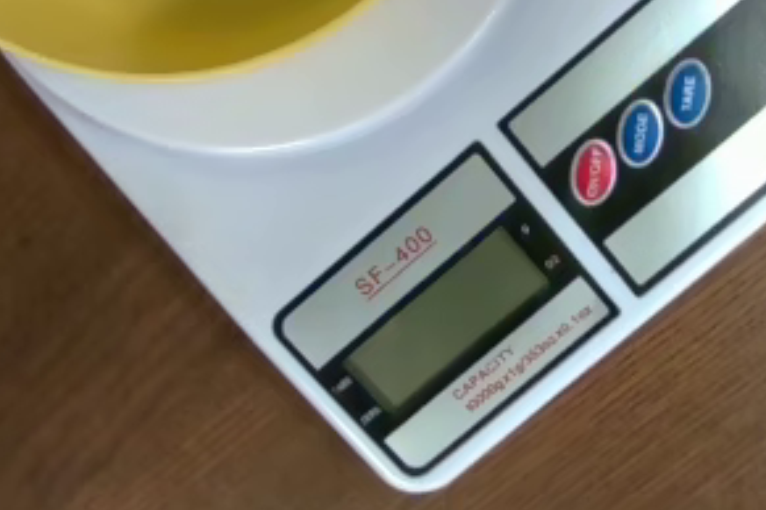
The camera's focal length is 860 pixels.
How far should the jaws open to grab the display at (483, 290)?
0.7 in

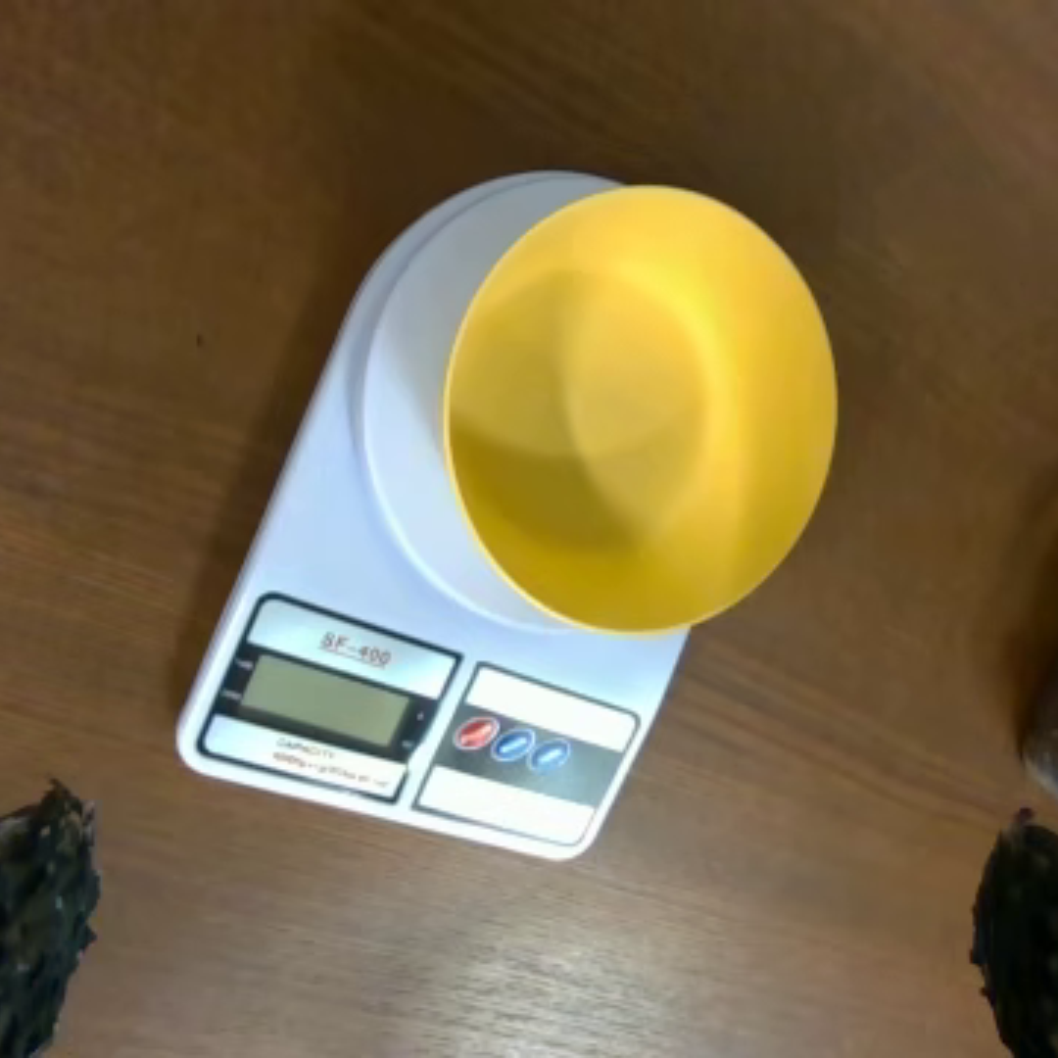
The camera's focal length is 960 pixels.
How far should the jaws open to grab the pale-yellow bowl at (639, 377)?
4.5 in

